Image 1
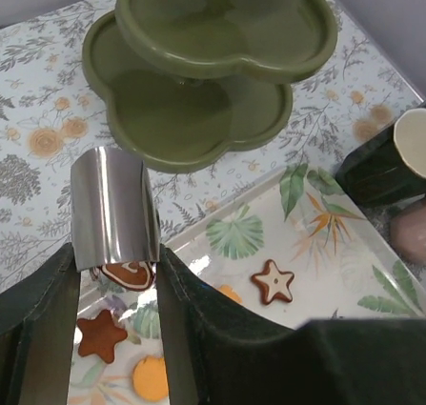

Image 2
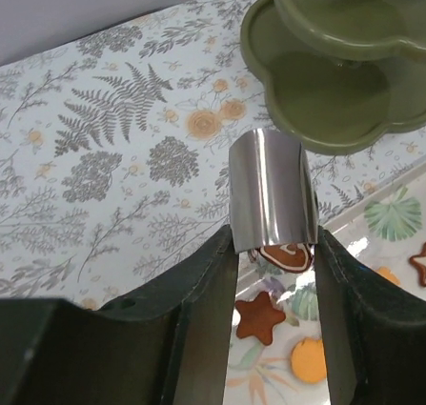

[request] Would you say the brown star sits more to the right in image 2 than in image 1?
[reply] yes
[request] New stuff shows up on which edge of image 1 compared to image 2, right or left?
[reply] right
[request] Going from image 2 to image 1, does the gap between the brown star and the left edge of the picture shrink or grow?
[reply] shrink
